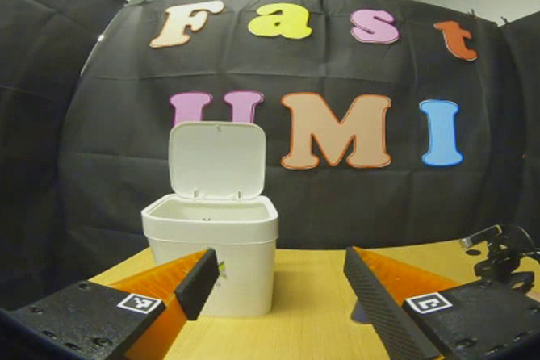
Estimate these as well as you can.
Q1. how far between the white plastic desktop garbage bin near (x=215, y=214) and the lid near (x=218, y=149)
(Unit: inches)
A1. The actual distance between the white plastic desktop garbage bin near (x=215, y=214) and the lid near (x=218, y=149) is close to 6.2 in.

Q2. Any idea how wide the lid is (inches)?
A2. The lid measures 8.0 in across.

